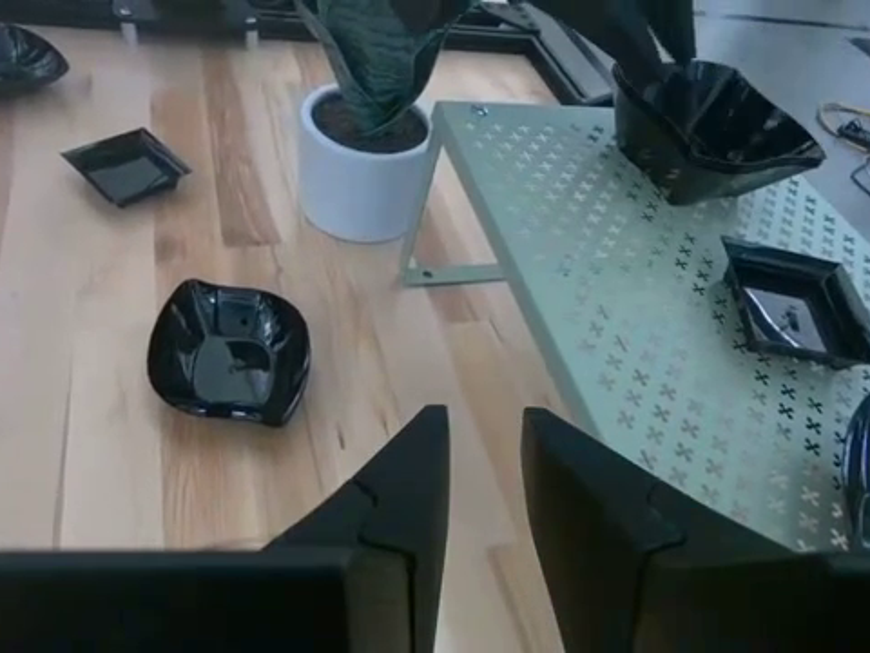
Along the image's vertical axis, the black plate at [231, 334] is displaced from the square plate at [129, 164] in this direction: down.
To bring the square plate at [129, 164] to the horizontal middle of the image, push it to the right.
